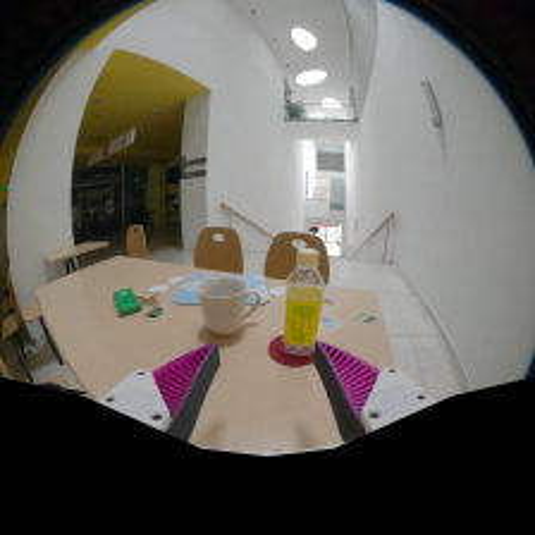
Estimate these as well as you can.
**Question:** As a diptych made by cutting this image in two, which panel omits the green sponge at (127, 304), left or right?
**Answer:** Right.

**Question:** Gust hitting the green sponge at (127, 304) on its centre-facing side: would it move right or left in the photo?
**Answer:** Left.

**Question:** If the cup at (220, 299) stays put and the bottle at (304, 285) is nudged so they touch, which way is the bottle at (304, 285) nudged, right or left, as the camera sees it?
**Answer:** Left.

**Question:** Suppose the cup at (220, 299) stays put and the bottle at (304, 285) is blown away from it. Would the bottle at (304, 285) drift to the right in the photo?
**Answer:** Yes.

